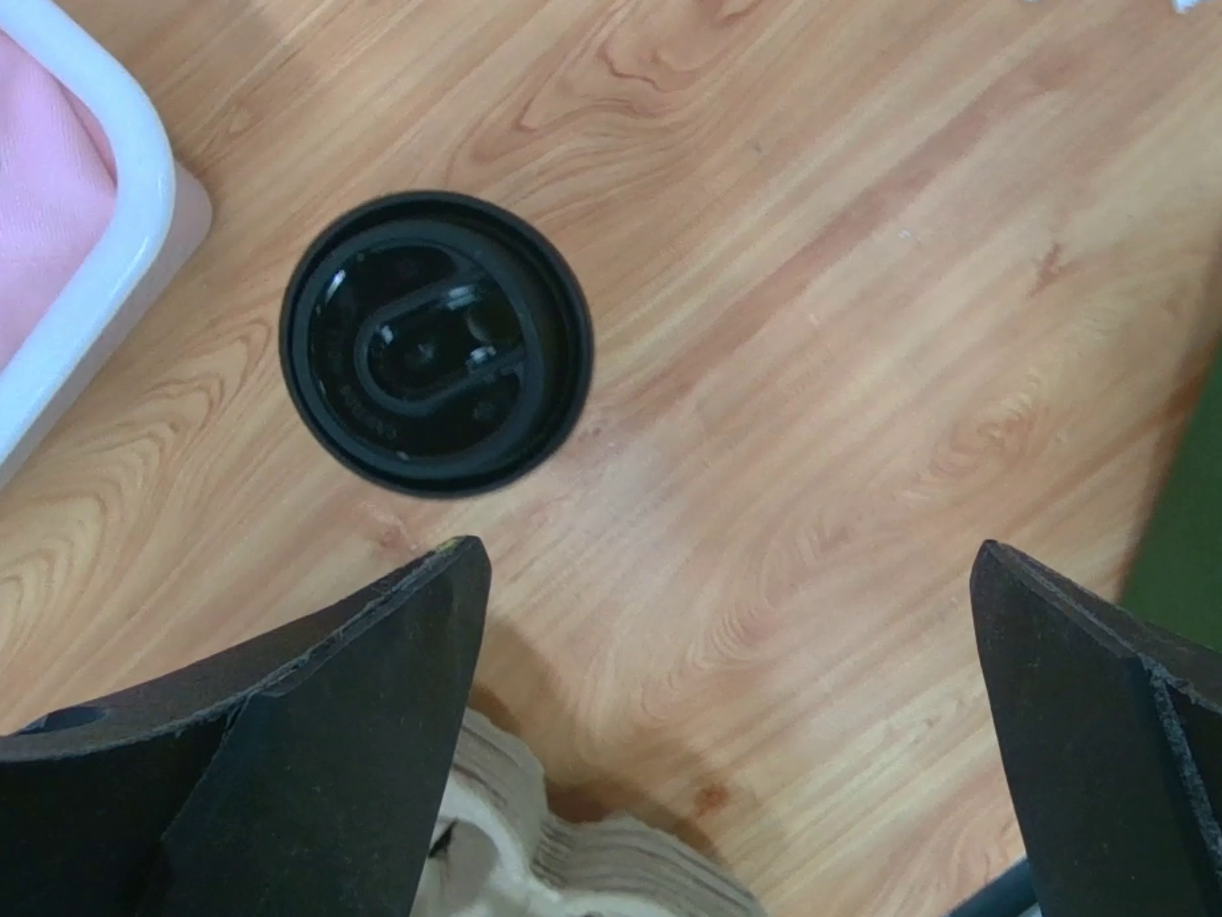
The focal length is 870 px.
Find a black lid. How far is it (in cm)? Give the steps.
Pixel: (435, 327)
Endpoints: (280, 344), (591, 344)
Size in pixels = 591 - 280 = 311 px
Physical size ≈ 8.5 cm
Depth = focal length * physical size / size in pixels = 870 * 8.5 / 311 = 23.8 cm
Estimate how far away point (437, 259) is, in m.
0.232
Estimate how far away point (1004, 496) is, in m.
0.356
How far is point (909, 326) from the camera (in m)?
0.342
